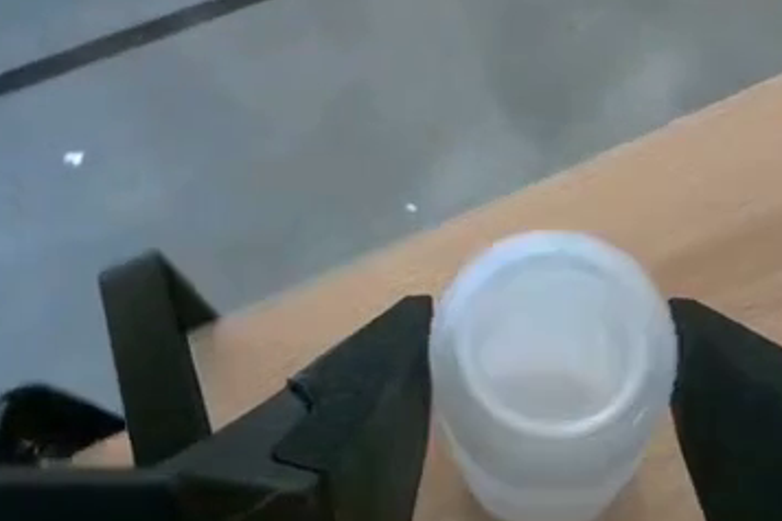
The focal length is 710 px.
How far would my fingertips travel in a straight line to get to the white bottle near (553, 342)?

0.7 inches

